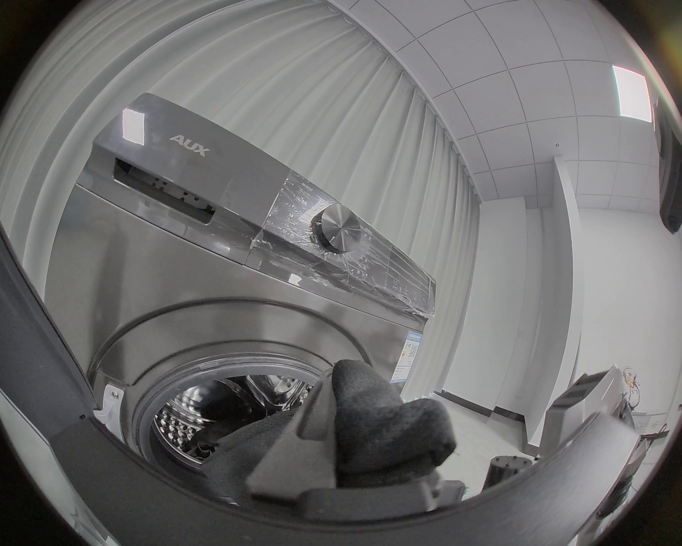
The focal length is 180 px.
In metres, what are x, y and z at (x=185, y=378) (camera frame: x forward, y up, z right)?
(0.139, -0.110, -0.160)

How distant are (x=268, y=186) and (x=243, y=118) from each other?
70.1 cm

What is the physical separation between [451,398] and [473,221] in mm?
2334

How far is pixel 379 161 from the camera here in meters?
1.001

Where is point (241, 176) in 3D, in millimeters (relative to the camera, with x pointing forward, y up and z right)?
(156, 94, -97)

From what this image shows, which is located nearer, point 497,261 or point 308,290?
point 308,290

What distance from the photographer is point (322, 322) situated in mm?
234

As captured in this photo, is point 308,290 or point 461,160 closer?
point 308,290

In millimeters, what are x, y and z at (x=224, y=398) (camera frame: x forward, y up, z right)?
(403, -355, -327)

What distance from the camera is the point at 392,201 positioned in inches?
42.33

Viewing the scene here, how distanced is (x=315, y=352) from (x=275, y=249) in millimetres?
145

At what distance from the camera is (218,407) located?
390 mm

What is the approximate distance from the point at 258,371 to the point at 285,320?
68mm

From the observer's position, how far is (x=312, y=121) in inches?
28.57

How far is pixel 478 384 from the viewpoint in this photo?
1659 millimetres

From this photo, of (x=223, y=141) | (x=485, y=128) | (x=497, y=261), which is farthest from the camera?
(x=497, y=261)

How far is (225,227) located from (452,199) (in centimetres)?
210.7

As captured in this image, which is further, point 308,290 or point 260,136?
point 260,136

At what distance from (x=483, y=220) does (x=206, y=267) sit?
3.221 metres

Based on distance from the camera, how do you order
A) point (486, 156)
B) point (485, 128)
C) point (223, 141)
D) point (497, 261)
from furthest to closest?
point (497, 261) → point (486, 156) → point (485, 128) → point (223, 141)

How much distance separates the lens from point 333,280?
0.225 meters

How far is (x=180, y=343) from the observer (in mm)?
143

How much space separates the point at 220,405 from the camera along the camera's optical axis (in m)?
0.395
